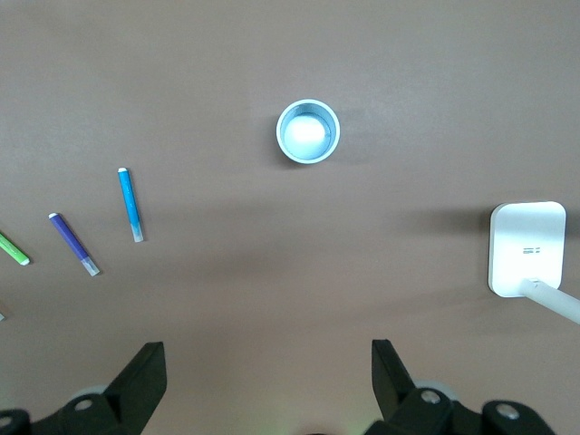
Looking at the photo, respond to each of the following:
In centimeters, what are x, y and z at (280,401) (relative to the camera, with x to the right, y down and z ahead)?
(-2.3, 36.3, 69.2)

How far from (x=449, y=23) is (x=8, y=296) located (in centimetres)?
92.7

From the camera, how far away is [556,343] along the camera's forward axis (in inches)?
25.64

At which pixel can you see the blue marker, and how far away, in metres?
[131,204], 0.614 metres

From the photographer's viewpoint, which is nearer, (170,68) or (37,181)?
(170,68)

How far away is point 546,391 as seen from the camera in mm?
670

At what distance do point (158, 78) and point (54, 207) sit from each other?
0.300 m

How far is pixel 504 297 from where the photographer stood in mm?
638

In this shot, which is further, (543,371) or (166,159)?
(543,371)

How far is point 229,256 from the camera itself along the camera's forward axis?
63.8 centimetres

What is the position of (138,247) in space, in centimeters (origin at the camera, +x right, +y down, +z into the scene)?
(-28.2, 5.3, 64.0)

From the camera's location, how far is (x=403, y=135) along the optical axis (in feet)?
1.936

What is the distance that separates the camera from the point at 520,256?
60.4cm

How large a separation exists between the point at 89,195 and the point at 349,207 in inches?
18.28

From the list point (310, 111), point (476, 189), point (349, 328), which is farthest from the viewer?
point (349, 328)

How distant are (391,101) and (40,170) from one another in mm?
623

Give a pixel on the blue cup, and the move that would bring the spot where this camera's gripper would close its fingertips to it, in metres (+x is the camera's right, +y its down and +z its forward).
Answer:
(308,130), offset (0.038, -0.207, 0.419)

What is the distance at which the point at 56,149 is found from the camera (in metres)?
0.611

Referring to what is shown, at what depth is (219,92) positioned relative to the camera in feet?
1.921
